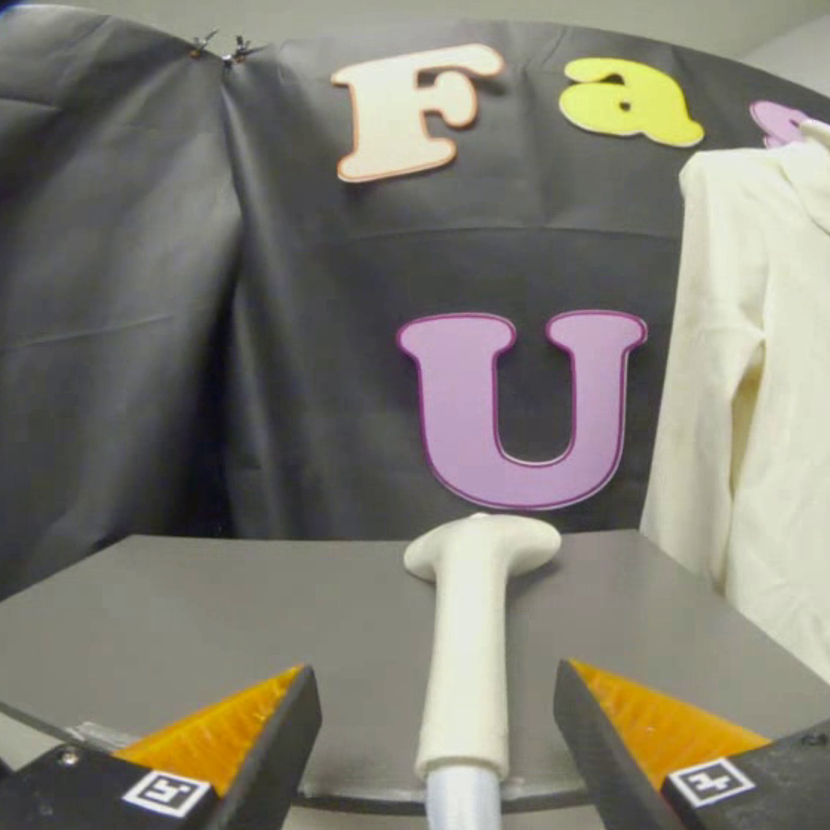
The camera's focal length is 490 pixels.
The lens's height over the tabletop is 16 centimeters.
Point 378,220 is 44 centimeters above the tabletop.
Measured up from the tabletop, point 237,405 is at 16 centimeters.
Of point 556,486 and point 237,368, point 237,368 is higher.
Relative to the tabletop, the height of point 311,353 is 23 centimeters.
